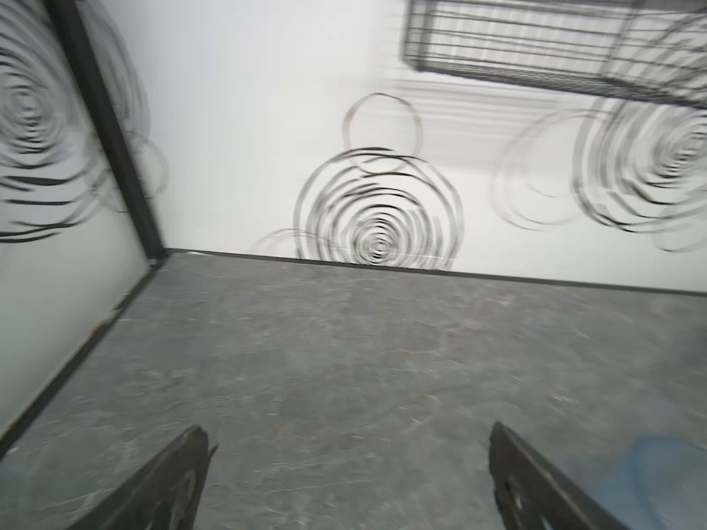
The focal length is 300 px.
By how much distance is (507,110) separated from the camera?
1.500 ft

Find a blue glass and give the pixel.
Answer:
(671,477)

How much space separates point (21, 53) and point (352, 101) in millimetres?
401

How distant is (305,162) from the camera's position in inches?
20.12

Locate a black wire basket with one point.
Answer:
[571, 45]

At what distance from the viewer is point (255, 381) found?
0.36 m

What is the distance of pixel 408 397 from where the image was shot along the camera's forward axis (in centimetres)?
36.4

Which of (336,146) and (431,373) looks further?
(336,146)

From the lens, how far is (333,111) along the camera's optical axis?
46.7cm

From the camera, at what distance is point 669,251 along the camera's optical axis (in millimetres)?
568

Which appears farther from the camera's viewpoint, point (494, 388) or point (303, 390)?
point (494, 388)

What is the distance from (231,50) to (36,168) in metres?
0.29

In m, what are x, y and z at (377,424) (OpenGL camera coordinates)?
(0.027, -0.170, -0.335)

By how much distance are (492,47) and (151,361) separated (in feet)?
1.91

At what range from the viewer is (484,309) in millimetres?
496

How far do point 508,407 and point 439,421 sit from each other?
94 mm

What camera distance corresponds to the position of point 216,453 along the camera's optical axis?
0.979 ft

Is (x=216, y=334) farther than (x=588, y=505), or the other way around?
(x=216, y=334)

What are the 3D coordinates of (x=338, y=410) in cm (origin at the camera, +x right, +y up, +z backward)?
(-1.8, -15.9, -34.4)
